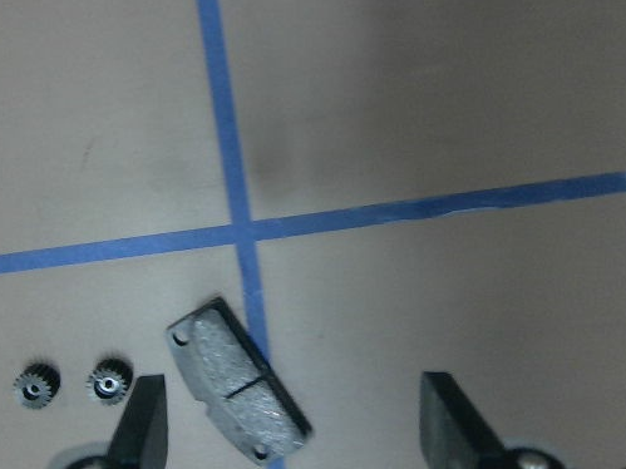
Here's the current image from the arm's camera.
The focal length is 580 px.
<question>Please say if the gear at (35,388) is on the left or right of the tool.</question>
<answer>left</answer>
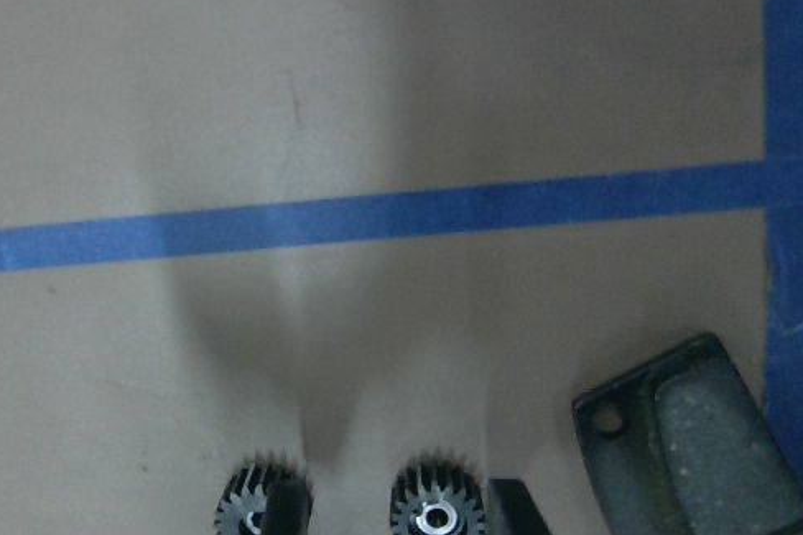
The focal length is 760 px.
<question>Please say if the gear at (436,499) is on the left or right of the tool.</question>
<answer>right</answer>
